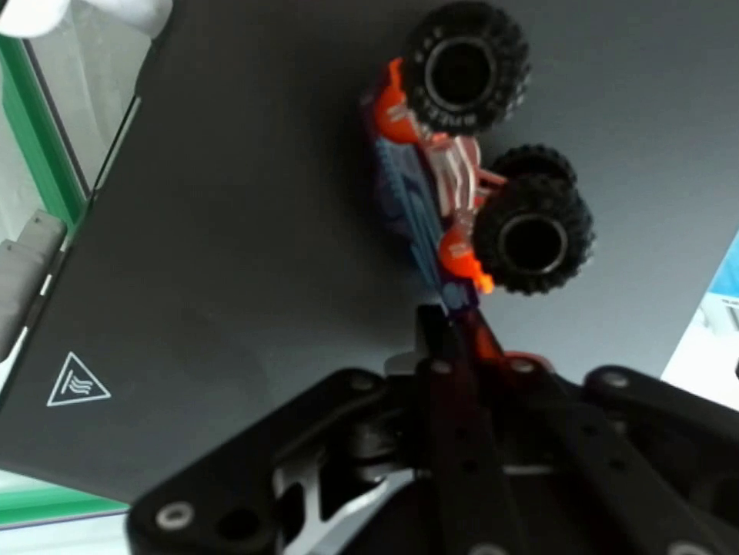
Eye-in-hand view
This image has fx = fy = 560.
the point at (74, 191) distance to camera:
326 mm
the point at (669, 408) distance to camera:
112 mm
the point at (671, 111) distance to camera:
189 mm
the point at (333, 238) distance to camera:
166 mm
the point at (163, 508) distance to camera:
85 mm
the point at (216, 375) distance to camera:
164 mm
